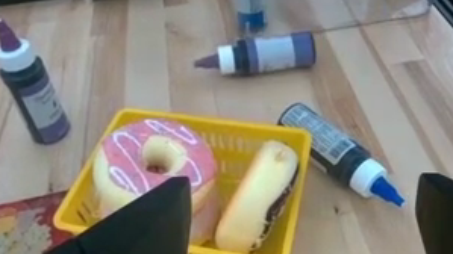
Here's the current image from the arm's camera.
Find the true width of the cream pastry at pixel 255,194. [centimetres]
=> 3.1 cm.
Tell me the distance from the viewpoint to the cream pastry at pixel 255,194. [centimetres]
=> 30.0 cm.
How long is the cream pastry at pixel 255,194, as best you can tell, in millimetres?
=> 74 mm.
